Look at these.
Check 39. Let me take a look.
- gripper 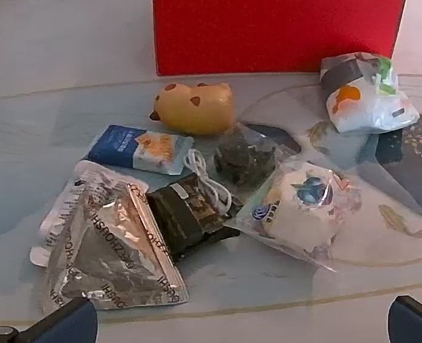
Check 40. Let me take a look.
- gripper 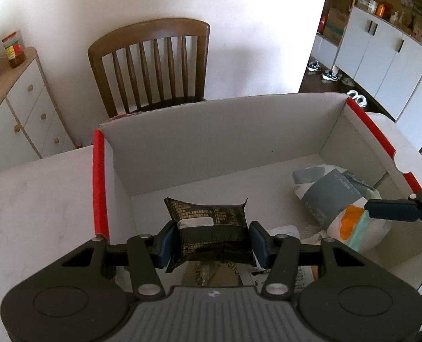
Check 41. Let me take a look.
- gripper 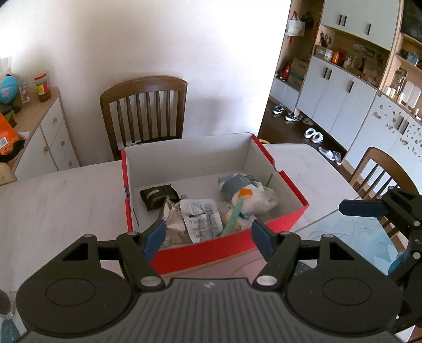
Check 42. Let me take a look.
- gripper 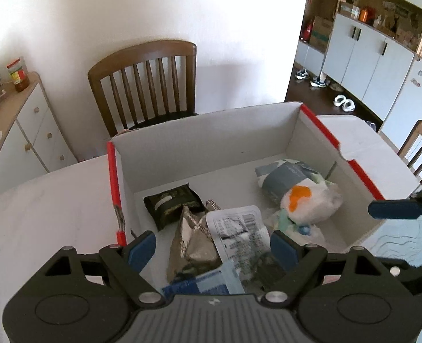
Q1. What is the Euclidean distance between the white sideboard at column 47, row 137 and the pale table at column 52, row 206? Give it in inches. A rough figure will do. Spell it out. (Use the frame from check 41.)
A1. nineteen inches

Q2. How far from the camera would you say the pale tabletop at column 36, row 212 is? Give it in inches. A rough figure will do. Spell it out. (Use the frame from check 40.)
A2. eight inches

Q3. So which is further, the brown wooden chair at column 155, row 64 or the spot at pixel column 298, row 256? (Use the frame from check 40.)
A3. the brown wooden chair at column 155, row 64

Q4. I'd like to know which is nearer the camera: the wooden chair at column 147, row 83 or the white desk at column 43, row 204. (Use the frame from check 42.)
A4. the white desk

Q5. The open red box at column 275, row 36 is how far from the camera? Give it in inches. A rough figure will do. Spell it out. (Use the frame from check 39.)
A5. nineteen inches

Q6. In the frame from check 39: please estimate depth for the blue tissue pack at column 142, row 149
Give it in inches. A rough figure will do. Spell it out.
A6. sixteen inches

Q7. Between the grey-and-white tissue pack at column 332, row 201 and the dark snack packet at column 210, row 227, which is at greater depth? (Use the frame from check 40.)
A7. the grey-and-white tissue pack

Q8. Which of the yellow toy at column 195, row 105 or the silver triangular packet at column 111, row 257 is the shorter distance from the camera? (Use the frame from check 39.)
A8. the silver triangular packet

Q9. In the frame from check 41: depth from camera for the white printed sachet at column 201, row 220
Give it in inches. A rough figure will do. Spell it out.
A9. thirteen inches

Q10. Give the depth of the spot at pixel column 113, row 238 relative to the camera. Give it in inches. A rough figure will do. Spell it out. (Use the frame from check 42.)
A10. ten inches

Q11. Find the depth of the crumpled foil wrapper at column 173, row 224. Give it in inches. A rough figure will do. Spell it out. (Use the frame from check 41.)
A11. thirteen inches

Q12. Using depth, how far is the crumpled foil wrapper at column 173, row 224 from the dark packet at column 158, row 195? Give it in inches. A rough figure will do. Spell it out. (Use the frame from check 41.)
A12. three inches

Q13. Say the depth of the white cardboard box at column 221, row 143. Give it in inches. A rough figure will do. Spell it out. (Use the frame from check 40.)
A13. nine inches

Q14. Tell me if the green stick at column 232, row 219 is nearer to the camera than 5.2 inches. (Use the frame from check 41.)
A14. no

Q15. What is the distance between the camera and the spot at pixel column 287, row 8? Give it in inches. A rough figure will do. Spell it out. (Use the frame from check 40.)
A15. twenty-nine inches

